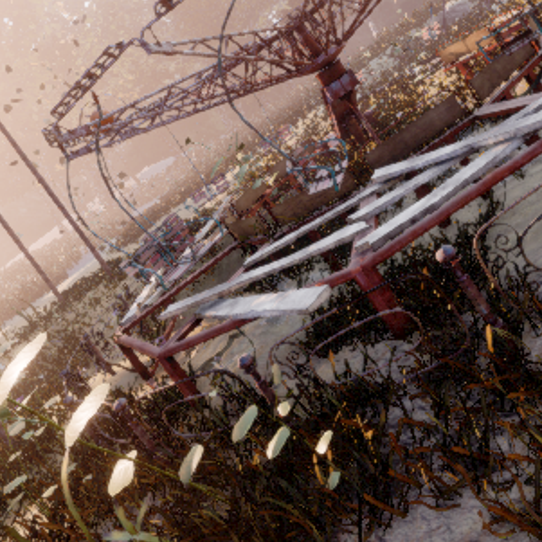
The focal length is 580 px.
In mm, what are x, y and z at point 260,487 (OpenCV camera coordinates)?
(-93, 1731, 5302)

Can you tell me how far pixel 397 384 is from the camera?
5.09 meters

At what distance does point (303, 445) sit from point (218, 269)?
9.24 m

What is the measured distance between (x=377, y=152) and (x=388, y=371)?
3.46 m

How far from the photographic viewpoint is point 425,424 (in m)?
4.43

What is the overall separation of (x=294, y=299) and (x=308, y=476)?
1580 mm

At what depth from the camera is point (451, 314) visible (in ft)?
18.1

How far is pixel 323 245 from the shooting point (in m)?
6.65

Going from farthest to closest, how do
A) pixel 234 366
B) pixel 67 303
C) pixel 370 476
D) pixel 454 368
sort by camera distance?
pixel 67 303, pixel 234 366, pixel 454 368, pixel 370 476

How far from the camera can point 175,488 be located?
19.6 feet

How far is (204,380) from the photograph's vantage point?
334 inches

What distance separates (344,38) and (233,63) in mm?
2145

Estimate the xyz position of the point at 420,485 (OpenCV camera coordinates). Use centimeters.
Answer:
(98, 135, 417)

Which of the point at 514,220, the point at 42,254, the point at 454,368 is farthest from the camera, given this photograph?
the point at 42,254

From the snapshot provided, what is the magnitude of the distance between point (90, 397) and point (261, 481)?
1.49 m

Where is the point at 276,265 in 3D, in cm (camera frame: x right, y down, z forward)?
(6, -12, 704)

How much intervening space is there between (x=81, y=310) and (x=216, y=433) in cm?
1183

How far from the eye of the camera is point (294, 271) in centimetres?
925

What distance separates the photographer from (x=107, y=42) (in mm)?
69920

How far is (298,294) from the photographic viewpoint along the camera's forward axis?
229 inches

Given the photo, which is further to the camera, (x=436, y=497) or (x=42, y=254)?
(x=42, y=254)

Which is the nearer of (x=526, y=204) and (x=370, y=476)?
(x=370, y=476)

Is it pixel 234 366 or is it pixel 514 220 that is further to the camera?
pixel 234 366
